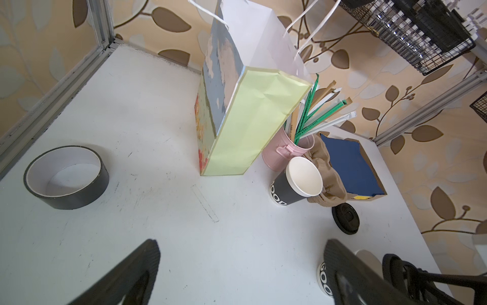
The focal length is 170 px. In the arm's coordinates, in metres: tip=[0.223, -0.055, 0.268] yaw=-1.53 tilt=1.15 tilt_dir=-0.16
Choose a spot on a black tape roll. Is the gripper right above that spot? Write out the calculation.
Black tape roll: at (66, 175)
Where the gripper would land: (179, 277)
Error right in the image ≈ -0.218 m
Error up in the image ≈ 0.136 m
Image right, in the arm's axes = (cos(yaw), sin(yaw)) = (cos(-1.53), sin(-1.53)) = (0.041, -0.999)
Image up, in the arm's axes = (-sin(yaw), cos(yaw)) = (0.999, 0.041)
Move = error right × image right + error up × image up = -0.218 × (0.041, -0.999) + 0.136 × (0.999, 0.041) = (0.127, 0.223) m
New position = tip + move = (0.223, -0.055) + (0.127, 0.223) = (0.350, 0.168) m
Length of the move = √(0.127² + 0.223²) = 0.257 m
Lined up (within 0.02 m)? 0.257 ≥ 0.02, so no
